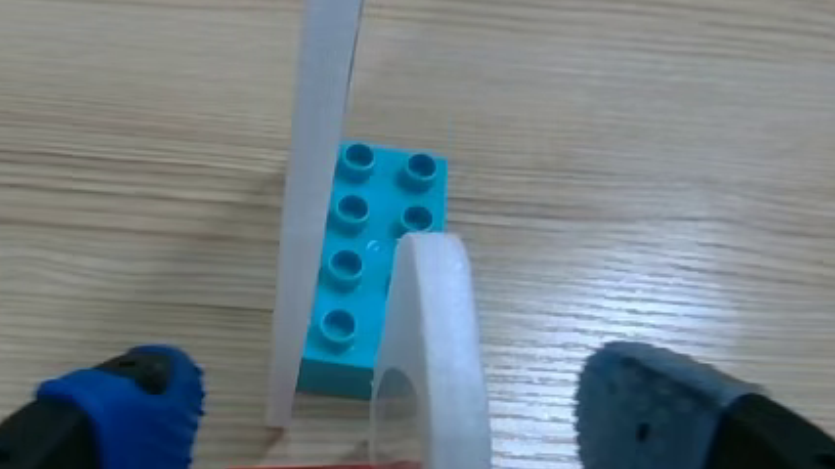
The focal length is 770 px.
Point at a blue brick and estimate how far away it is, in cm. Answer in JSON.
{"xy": [390, 190], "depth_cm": 19.1}
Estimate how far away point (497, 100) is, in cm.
23.6
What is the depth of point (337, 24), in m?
0.08
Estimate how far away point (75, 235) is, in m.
0.21
